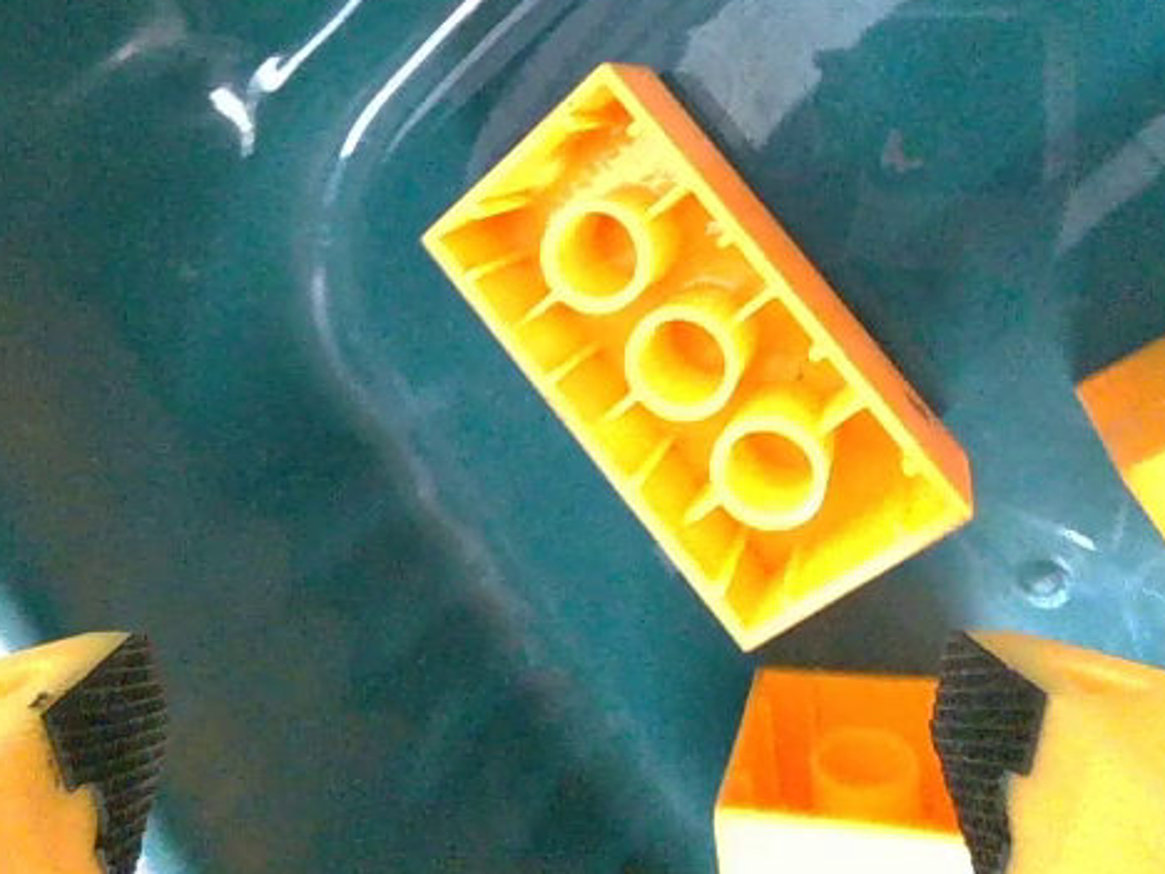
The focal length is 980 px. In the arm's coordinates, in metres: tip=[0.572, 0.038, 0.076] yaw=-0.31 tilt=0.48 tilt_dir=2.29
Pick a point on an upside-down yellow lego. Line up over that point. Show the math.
Upside-down yellow lego: pixel (695, 357)
Spot straight below the gripper: (651, 551)
Error right in the picture: about 0.003 m
Error up in the picture: about 0.023 m
Picture right, in the arm's axes = (cos(yaw), sin(yaw)) = (cos(-0.31), sin(-0.31)) = (0.952, -0.305)
Picture up, in the arm's axes = (-sin(yaw), cos(yaw)) = (0.305, 0.952)
Move = error right * picture right + error up * picture up = 0.003 * (0.952, -0.305) + 0.023 * (0.305, 0.952) = (0.010, 0.021) m
Target = tip + move = (0.572, 0.038) + (0.010, 0.021) = (0.582, 0.059) m
Length of the move = sqrt(0.010^2 + 0.021^2) = 0.023 m
Already lined up (within 0.02 m)? 0.023 >= 0.02, so no
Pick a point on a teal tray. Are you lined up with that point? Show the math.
Teal tray: pixel (123, 202)
Spot straight below the gripper: (651, 551)
Error right in the picture: about -0.057 m
Error up in the picture: about 0.043 m
Picture right, in the arm's axes = (cos(yaw), sin(yaw)) = (cos(-0.31), sin(-0.31)) = (0.952, -0.305)
Picture up, in the arm's axes = (-sin(yaw), cos(yaw)) = (0.305, 0.952)
Move = error right * picture right + error up * picture up = -0.057 * (0.952, -0.305) + 0.043 * (0.305, 0.952) = (-0.041, 0.058) m
Target = tip + move = (0.572, 0.038) + (-0.041, 0.058) = (0.531, 0.096) m
Length of the move = sqrt((-0.041)^2 + 0.058^2) = 0.071 m
Lined up (within 0.02 m)? 0.071 >= 0.02, so no
